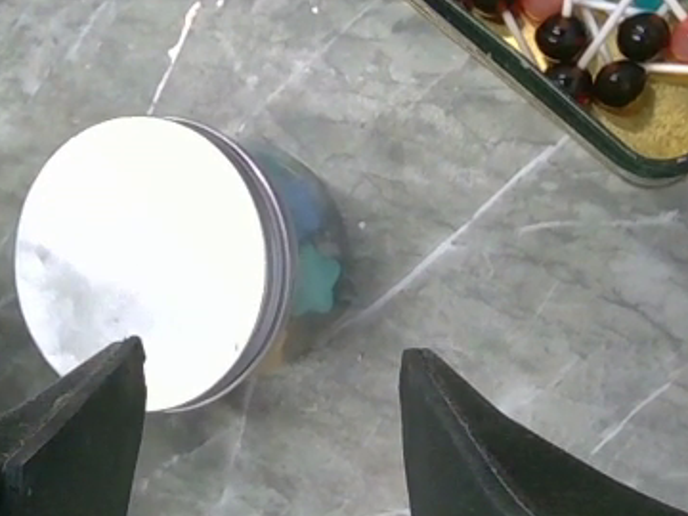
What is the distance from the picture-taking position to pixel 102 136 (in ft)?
0.75

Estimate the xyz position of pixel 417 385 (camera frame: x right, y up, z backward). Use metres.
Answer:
(0.011, -0.019, -0.123)

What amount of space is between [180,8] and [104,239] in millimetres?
111

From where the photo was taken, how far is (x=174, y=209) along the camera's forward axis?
0.725ft

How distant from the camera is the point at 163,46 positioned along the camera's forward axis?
30.1 centimetres

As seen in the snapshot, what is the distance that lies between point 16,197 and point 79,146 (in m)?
0.11

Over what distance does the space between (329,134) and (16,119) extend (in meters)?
0.13

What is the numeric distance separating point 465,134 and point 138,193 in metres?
0.11

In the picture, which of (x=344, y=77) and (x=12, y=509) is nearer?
(x=12, y=509)

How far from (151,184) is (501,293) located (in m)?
0.11

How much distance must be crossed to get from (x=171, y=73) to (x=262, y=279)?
0.397ft

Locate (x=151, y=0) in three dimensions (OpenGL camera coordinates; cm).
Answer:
(-7.1, 9.5, -30.2)

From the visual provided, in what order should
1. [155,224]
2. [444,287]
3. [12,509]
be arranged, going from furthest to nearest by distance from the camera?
[444,287], [155,224], [12,509]

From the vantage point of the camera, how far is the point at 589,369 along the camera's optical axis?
0.839ft

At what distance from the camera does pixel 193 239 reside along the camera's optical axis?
0.22 metres

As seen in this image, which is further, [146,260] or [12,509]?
[146,260]

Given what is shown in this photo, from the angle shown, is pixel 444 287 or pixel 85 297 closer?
pixel 85 297

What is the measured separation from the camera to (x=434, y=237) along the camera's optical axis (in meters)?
0.27

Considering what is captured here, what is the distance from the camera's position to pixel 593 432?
0.26 meters

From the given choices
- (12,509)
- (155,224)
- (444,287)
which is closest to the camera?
(12,509)

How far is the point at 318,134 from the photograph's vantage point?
0.28m

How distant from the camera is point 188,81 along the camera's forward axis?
0.30 metres

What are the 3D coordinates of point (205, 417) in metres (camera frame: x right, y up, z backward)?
(-0.050, -0.057, -0.295)
